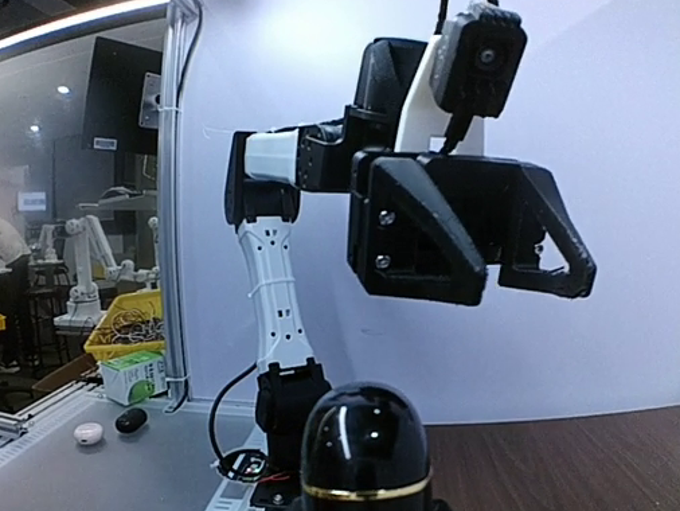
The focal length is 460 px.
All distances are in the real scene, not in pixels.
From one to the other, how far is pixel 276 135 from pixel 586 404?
2.271ft

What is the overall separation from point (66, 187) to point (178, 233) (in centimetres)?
291.4

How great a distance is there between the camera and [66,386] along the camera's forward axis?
81.7 centimetres

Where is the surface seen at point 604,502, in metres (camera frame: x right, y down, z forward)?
(0.313, 0.292, 0.422)

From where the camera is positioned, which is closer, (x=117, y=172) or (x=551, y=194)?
(x=551, y=194)

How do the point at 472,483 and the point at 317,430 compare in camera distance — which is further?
the point at 472,483

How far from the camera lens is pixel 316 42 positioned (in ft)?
2.347

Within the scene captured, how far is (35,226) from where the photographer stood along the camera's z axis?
3043 mm

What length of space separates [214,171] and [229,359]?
327mm

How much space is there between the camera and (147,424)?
0.675m

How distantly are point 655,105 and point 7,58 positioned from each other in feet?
14.486

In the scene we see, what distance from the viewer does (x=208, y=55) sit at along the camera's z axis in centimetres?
73.5

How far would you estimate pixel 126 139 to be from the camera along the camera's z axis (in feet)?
2.725

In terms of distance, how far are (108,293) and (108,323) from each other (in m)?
0.299

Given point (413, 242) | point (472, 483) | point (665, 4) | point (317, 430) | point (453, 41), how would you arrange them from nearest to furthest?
point (317, 430), point (453, 41), point (413, 242), point (472, 483), point (665, 4)

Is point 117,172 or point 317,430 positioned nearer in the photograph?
point 317,430

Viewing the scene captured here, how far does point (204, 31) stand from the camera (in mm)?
732

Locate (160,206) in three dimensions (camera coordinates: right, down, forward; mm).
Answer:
(-312, -87, 752)

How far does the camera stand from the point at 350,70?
2.341 feet

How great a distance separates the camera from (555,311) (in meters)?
0.711

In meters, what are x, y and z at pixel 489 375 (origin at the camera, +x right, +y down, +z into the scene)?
(0.254, 0.203, 0.727)

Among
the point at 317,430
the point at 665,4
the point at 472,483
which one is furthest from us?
the point at 665,4

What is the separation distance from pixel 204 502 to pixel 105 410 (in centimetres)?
36.3
